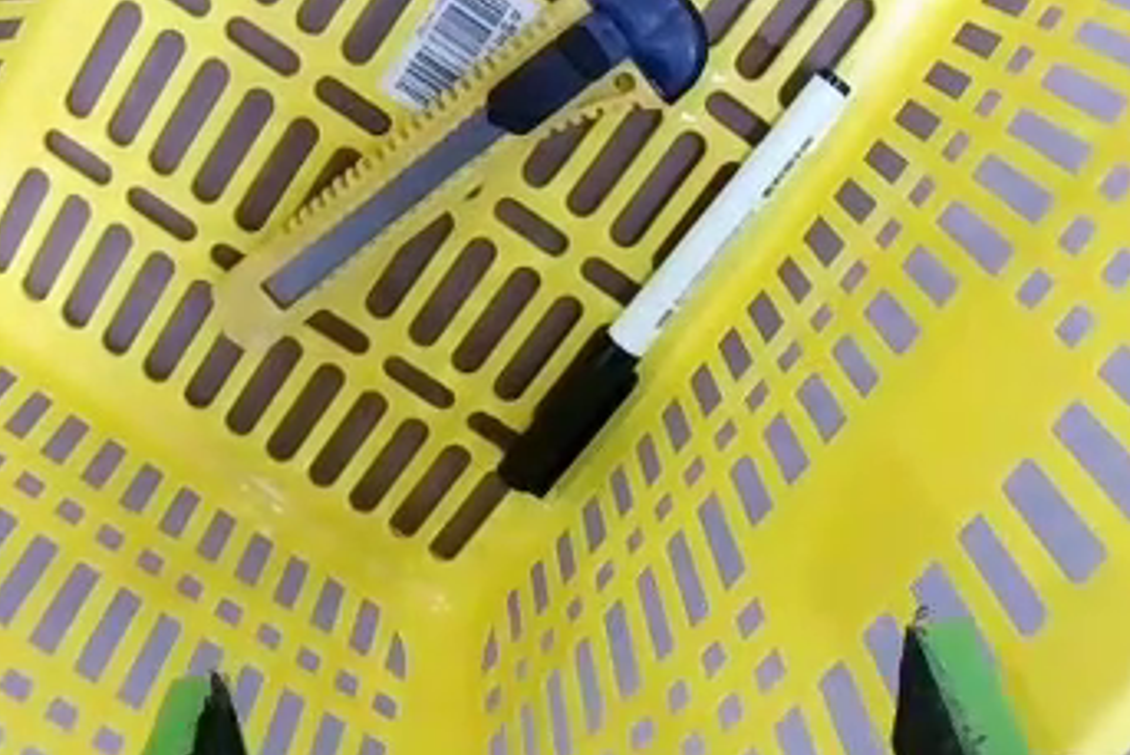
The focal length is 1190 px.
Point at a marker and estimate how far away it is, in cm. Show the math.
Location: (601, 380)
Edges: (513, 490), (835, 76)
Size in the image = √((835 - 513)² + (490 - 76)²) = 524 px
Physical size ≈ 13.8 cm
Distance from the camera = focal length · physical size / size in the image = 1190 · 13.8 / 524 = 31.3 cm
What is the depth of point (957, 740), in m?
0.110
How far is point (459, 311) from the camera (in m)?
0.316
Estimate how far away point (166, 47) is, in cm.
29.6
